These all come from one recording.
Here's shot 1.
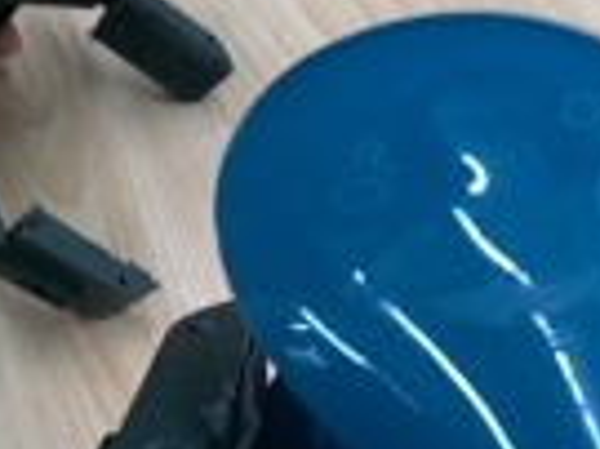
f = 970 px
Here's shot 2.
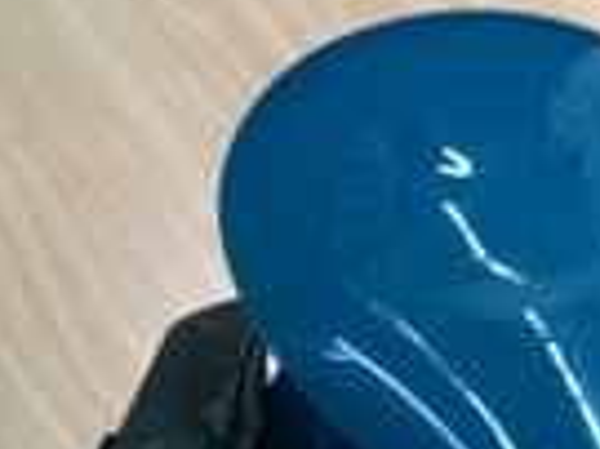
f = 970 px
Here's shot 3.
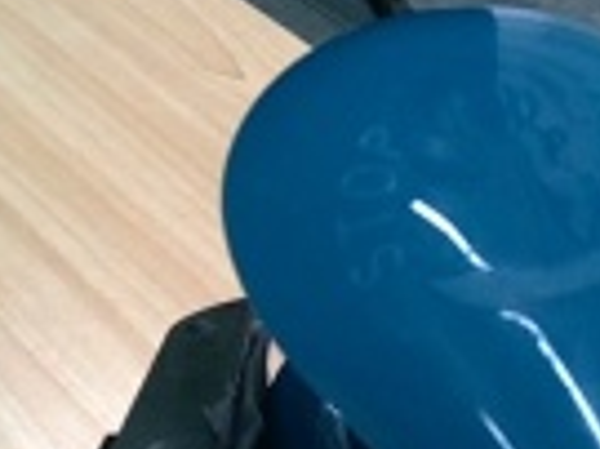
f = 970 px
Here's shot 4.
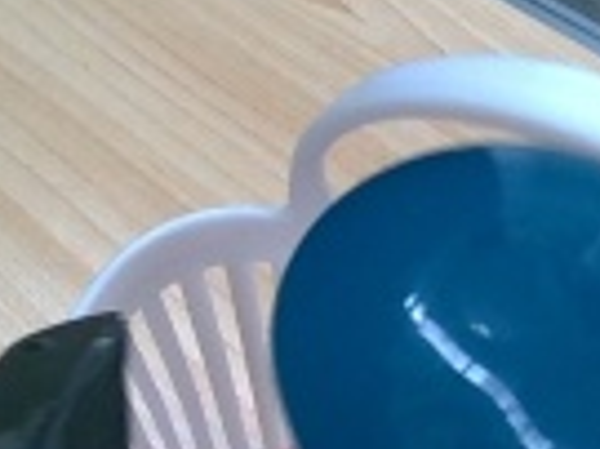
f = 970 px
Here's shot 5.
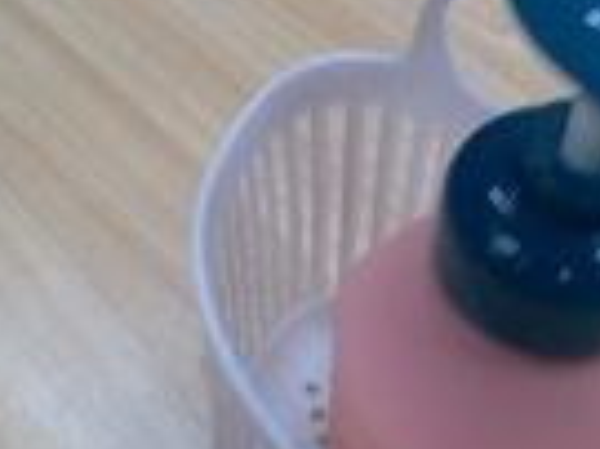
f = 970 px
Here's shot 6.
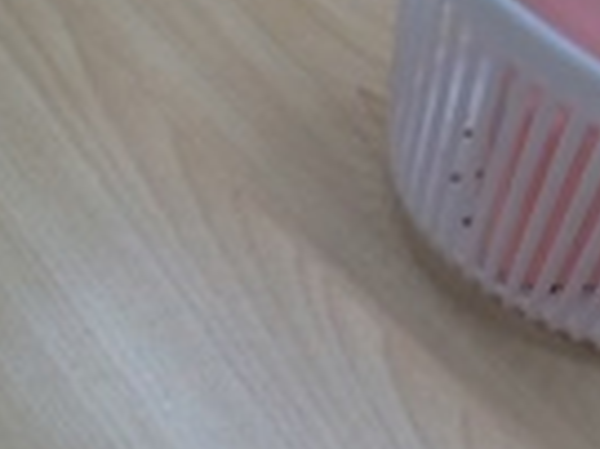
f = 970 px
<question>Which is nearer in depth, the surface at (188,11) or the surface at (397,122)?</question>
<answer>The surface at (397,122).</answer>
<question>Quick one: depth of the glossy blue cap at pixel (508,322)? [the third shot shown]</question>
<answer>2.4 inches.</answer>
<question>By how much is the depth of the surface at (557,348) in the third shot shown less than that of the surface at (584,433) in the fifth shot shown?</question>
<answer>3.6 inches.</answer>
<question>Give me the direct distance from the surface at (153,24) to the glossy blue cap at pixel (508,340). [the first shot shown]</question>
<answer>10.1 inches.</answer>
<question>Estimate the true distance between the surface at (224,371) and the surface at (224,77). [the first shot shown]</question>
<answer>9.2 inches.</answer>
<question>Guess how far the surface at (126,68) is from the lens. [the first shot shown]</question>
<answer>13.4 inches.</answer>
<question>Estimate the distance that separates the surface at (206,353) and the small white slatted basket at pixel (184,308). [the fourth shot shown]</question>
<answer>0.4 inches.</answer>
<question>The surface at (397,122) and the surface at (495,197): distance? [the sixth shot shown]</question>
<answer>1.6 inches.</answer>
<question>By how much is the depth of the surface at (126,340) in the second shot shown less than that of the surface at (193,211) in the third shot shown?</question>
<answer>3.2 inches.</answer>
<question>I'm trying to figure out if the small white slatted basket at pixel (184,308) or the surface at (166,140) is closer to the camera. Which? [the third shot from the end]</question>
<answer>The small white slatted basket at pixel (184,308).</answer>
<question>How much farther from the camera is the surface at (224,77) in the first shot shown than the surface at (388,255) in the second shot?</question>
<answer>9.9 inches.</answer>
